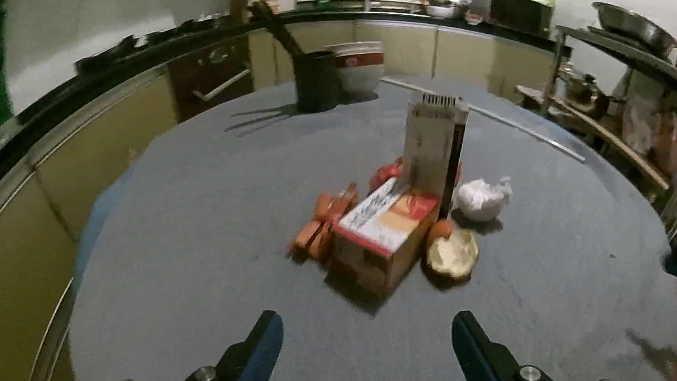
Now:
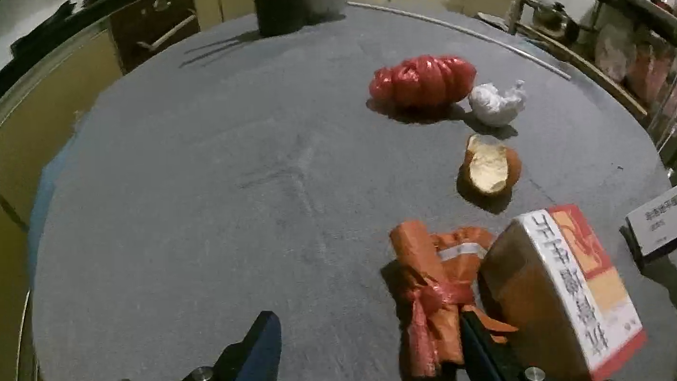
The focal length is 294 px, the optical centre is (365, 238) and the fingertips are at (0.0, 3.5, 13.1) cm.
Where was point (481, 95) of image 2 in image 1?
[466, 193]
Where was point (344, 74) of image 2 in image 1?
[359, 161]
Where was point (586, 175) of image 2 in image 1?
[566, 264]
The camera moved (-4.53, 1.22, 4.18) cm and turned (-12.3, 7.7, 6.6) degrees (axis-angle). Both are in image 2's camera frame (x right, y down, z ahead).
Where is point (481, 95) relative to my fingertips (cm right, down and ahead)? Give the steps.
Match in image 1: (466, 193)
Lens distortion: too large to triangulate
Depth ≈ 20.7 cm
Right of the camera ≈ 9.5 cm
Down from the camera ≈ -11.8 cm
From the fingertips = (right, down, depth) − fingertips = (9.5, -11.8, 20.7) − (0.0, 3.5, 13.1) = (9.5, -15.3, 7.6) cm
Would closing now pinch that exact spot? no
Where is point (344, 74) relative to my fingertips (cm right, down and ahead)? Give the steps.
Match in image 1: (359, 161)
Lens distortion: large, but it mostly cancels out here
Corrected for the turn = (359, 161) rotated by (12.3, -7.7, -6.6) degrees = (303, 90)
Disparity in x = 303 − 344 = -41 px
Pixels from centre = 303 − 365 = -62 px
Depth = (focal length × move right − pixels from centre × move ahead) / disparity = (294 × (-4.53) − (-62) × 4.18) / (-41) = (-1331.82 − (-259.16)) / (-41) = -1072.66 / (-41) = 26.2 cm
Right of the camera ≈ -2.1 cm
Down from the camera ≈ -16.6 cm
From the fingertips = (right, down, depth) − fingertips = (-2.1, -16.6, 26.2) − (0.0, 3.5, 13.1) = (-2.1, -20.1, 13.1) cm
Would closing now pinch that exact spot? no
